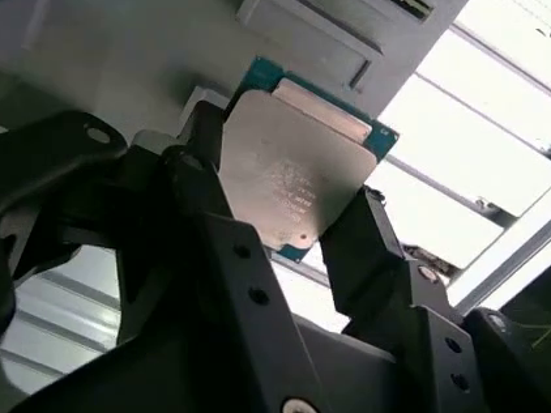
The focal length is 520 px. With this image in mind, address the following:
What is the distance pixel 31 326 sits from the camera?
30.8 cm

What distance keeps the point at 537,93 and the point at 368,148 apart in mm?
130

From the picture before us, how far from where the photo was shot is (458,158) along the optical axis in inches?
9.66

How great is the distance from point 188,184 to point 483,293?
9.38 inches

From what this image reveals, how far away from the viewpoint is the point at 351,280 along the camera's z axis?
135 mm

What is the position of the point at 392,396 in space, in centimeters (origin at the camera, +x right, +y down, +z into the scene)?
(1.9, 3.1, 8.5)

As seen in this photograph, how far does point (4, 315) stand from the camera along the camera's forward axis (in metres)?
0.06

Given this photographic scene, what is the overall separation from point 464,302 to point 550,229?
2.36 inches

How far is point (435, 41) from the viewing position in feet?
0.68

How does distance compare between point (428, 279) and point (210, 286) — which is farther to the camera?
point (428, 279)

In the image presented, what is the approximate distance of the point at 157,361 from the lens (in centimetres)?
7.0

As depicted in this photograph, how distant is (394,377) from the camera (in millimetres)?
89

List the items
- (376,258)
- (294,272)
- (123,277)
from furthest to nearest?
(294,272)
(376,258)
(123,277)

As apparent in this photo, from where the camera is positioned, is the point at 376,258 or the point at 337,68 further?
the point at 337,68

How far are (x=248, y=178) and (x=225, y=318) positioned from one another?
76 millimetres

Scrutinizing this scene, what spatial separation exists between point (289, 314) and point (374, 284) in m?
0.06

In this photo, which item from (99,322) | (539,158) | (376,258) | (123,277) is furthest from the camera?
(99,322)

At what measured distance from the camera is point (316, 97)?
135mm

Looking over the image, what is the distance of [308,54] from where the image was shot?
7.78 inches

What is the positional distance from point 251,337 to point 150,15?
0.17 metres

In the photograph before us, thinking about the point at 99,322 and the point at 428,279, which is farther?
the point at 99,322

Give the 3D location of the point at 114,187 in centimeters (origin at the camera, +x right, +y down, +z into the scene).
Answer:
(-3.2, -0.4, 10.1)

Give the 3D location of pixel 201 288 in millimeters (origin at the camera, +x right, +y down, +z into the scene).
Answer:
(-11, 12, 79)
